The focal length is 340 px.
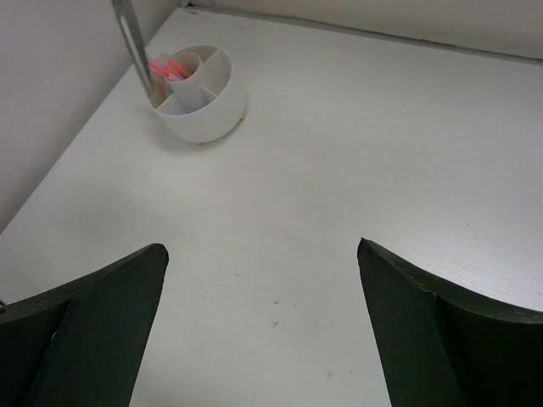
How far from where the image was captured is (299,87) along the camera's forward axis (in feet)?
1.947

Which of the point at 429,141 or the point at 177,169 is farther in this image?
the point at 177,169

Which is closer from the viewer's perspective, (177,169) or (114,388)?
(114,388)

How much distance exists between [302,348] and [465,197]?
293 mm

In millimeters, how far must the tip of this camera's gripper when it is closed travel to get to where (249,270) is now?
336

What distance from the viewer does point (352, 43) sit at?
60.8 centimetres

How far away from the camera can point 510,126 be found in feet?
1.554

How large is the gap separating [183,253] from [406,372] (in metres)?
0.452

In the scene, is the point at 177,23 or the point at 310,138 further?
the point at 177,23

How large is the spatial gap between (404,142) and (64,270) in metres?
0.582

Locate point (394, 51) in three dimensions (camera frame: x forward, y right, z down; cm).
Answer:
(57.9, 21.1, -26.9)

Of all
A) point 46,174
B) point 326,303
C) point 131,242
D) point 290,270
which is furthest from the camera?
point 46,174

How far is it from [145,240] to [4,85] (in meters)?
0.369

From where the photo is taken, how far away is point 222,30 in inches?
27.85

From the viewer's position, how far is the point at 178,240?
523 millimetres

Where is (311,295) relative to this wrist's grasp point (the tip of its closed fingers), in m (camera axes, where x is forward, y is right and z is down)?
(0.293, 0.056, 0.099)

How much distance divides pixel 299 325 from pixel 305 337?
0.69 inches

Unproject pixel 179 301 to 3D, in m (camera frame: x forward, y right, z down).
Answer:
(0.482, -0.135, 0.138)

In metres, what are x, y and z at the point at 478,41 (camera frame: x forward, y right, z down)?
(0.544, 0.338, -0.269)

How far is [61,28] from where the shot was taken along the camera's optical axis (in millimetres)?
615

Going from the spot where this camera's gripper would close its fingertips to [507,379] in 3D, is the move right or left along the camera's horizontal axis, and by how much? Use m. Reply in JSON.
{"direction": "right", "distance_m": 0.045}

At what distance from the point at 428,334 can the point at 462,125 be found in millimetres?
498

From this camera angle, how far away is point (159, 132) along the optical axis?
0.628m

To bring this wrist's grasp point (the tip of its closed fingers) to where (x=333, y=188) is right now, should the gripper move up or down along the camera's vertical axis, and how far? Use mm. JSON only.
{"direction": "up", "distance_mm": 45}

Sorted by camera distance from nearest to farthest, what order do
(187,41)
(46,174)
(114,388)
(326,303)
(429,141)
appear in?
(114,388)
(326,303)
(429,141)
(46,174)
(187,41)

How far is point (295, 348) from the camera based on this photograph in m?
0.420

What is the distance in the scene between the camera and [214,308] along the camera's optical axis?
18.33 inches
